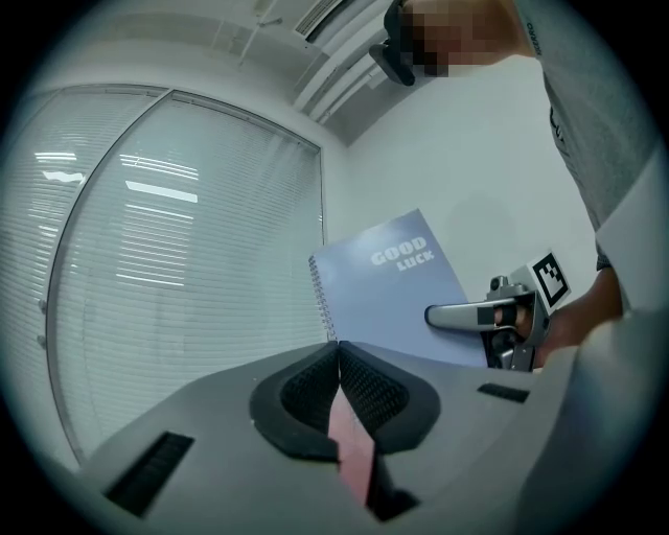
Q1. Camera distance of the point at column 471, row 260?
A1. approx. 53cm

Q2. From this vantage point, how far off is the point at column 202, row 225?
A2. approx. 45cm

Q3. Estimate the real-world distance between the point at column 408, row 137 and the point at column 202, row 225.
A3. approx. 120cm

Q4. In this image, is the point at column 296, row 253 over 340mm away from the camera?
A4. yes

